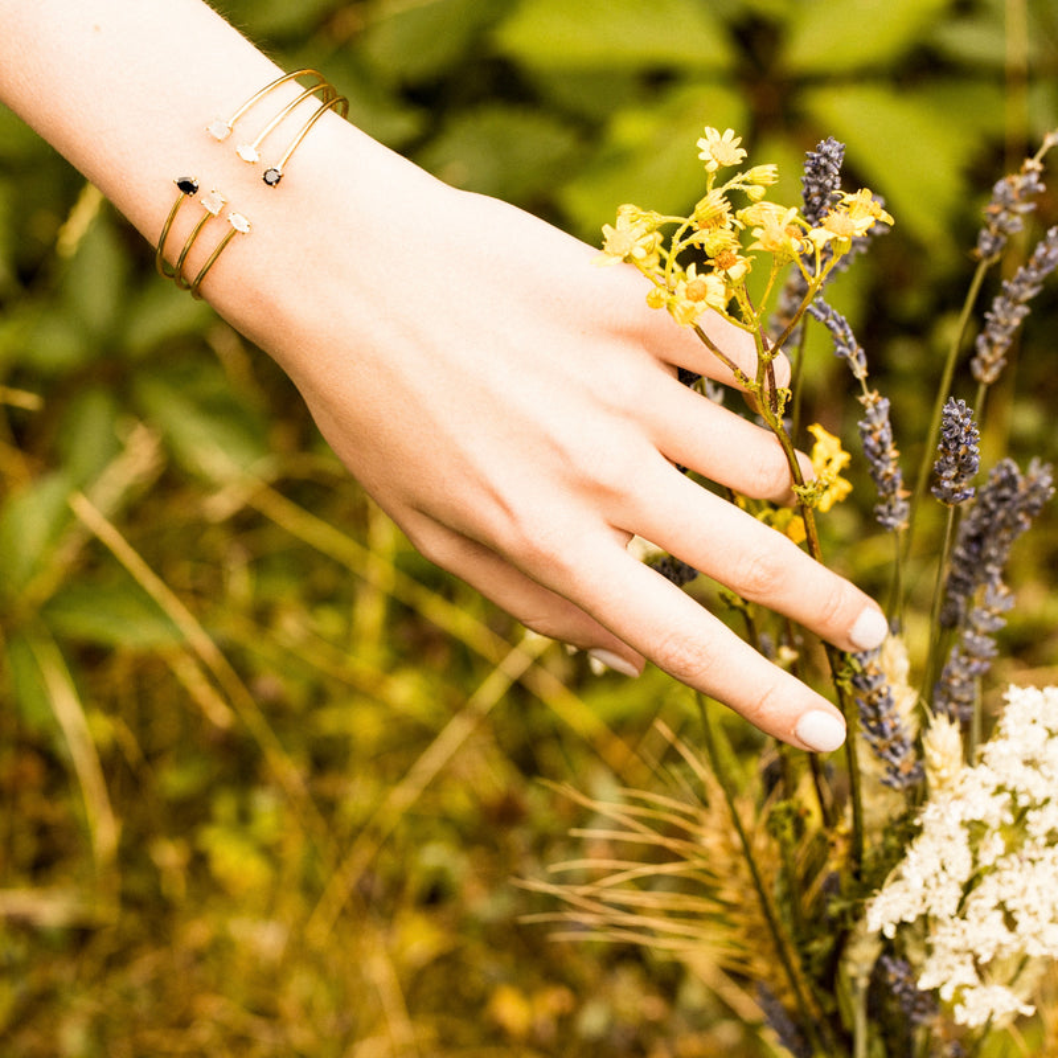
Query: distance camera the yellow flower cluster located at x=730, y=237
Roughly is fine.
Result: Somewhere near 27cm.
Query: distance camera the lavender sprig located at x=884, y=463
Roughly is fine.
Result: Somewhere near 30cm.
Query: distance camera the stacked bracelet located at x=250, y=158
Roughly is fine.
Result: Somewhere near 35cm.
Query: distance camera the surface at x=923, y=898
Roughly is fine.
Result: Somewhere near 29cm.
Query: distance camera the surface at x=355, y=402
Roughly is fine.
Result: Somewhere near 36cm.
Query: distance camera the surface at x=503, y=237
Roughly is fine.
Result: Somewhere near 35cm.
